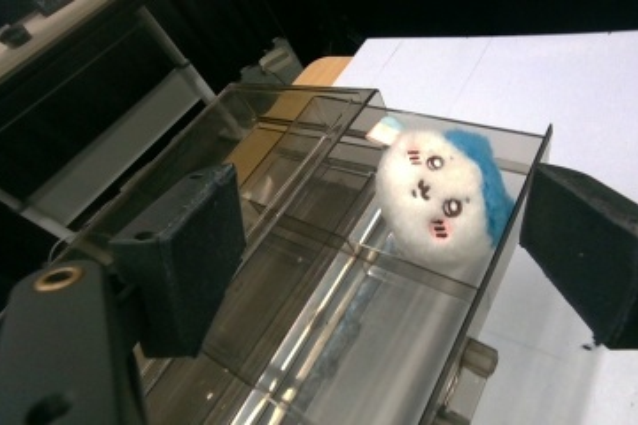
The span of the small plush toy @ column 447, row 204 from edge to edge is 5.7 cm.
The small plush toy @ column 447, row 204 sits 15.5 cm from the camera.
